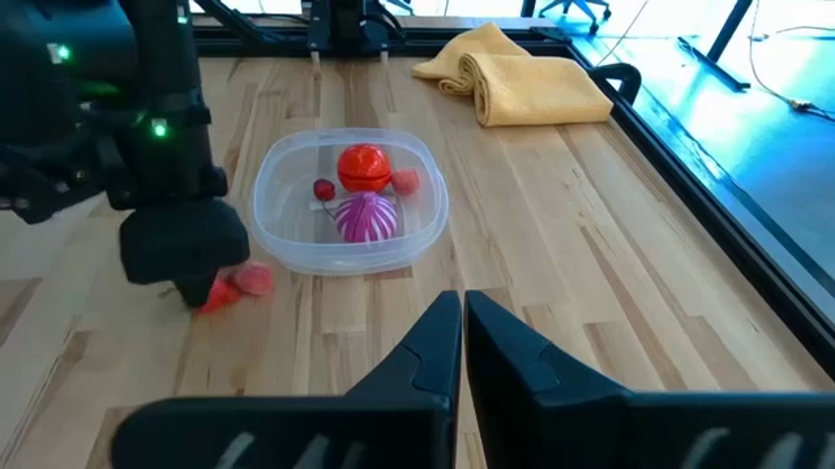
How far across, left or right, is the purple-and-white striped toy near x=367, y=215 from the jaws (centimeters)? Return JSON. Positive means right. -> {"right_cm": -6.4}
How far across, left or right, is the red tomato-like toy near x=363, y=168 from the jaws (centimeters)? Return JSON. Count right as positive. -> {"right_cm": -7.2}
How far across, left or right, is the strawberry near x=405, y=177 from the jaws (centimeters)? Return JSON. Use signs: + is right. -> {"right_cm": -3.3}
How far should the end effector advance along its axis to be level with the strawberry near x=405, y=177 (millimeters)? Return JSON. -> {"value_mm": 347}
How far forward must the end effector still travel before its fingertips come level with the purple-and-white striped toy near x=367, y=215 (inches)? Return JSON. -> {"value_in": 10.7}
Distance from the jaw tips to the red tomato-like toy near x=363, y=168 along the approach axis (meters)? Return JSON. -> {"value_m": 0.317}
